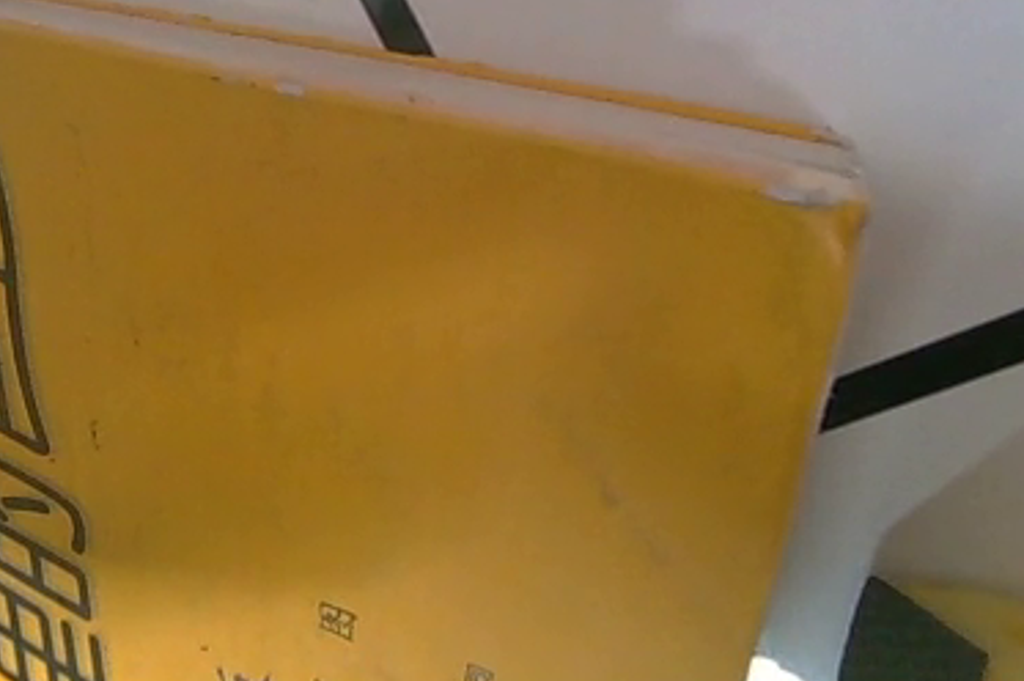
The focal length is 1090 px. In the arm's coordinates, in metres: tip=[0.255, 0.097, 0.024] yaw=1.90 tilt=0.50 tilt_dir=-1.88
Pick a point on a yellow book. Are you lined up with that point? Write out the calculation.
Yellow book: at (314, 418)
Where the gripper would land: (388, 645)
Gap right in the image: about -0.005 m
Gap up in the image: about 0.021 m
Image right, in the arm's axes = (cos(yaw), sin(yaw)) = (cos(1.90), sin(1.90)) = (-0.323, 0.946)
Image up, in the arm's axes = (-sin(yaw), cos(yaw)) = (-0.946, -0.323)
Move = gap right * image right + gap up * image up = -0.005 * (-0.323, 0.946) + 0.021 * (-0.946, -0.323) = (-0.018, -0.012) m
Goal = tip + move = (0.255, 0.097) + (-0.018, -0.012) = (0.237, 0.085) m
Length of the move = sqrt((-0.018)^2 + (-0.012)^2) = 0.022 m
Lined up (within 0.02 m)? 0.022 >= 0.02, so no
